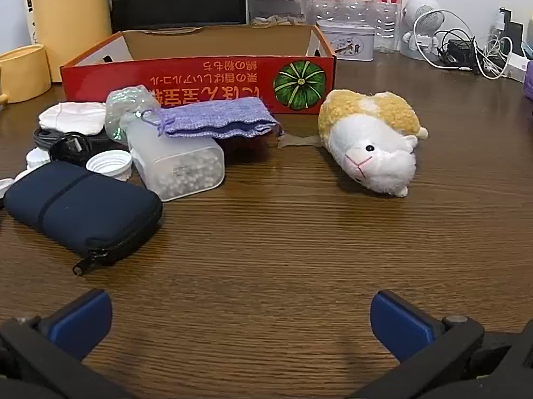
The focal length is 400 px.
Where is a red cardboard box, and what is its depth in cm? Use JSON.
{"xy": [284, 65], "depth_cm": 41.6}
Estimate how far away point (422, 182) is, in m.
0.32
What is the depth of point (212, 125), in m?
0.31
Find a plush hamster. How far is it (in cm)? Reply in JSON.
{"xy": [371, 135], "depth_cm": 29.7}
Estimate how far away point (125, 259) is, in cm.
25.7
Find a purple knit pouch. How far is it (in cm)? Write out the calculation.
Pixel: (246, 116)
Edges: (158, 127), (270, 114)
Apparent span = √((270 - 158)² + (127 - 114)²) = 113 px
Actual span ≈ 9.3 cm
Distance from the camera = focal length · actual span / apparent span = 400 · 9.3 / 113 = 32.9 cm
